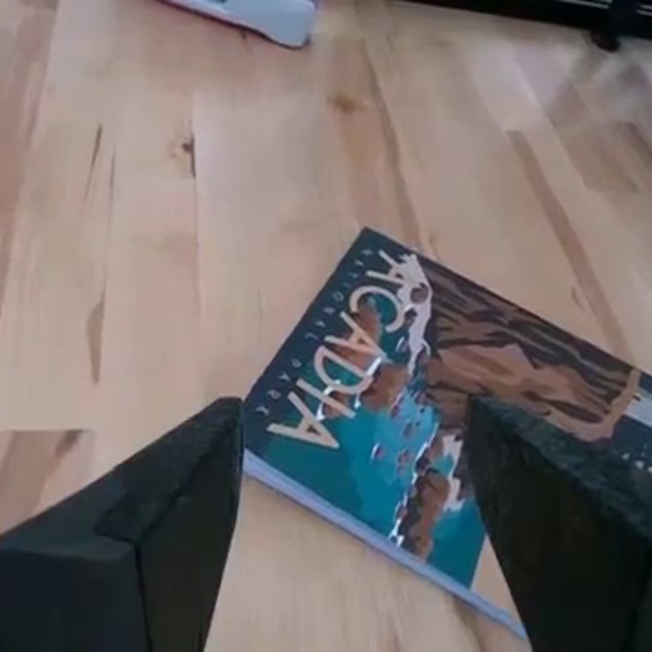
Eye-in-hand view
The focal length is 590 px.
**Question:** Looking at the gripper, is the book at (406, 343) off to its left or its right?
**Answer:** Looks like right.

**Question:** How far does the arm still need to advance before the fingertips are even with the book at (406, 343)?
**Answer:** Roughly 6.8 in ahead of the tips.

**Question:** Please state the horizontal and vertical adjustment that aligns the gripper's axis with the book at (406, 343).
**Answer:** Go 1.5 in to the right and 2.1 in down.

